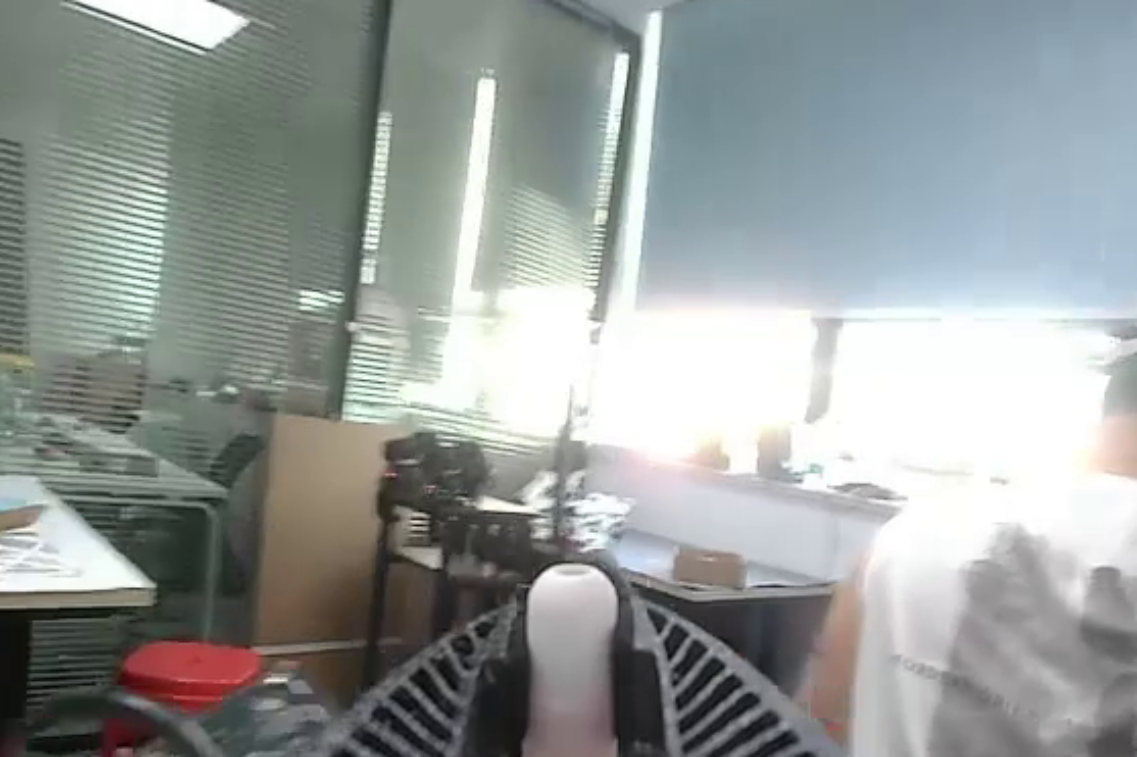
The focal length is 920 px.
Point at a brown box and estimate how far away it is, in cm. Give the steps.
Location: (317, 531)
Edge pixels: (310, 641), (340, 421)
Size in pixels = √((340 - 310)² + (641 - 421)²) = 222 px
Actual size ≈ 53.4 cm
Distance from the camera = focal length × actual size / size in pixels = 920 × 53.4 / 222 = 221.3 cm
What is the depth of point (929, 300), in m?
1.873
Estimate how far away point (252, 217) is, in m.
2.299
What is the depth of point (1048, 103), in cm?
173.2
